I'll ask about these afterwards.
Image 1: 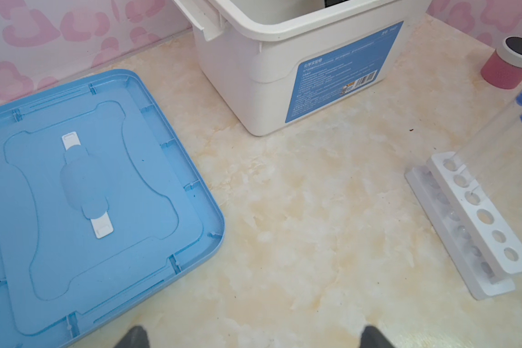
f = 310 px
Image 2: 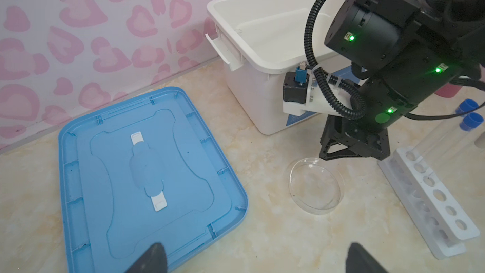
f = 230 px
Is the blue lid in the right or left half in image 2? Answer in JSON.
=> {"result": "left"}
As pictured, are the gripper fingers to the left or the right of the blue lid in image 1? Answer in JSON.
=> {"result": "right"}
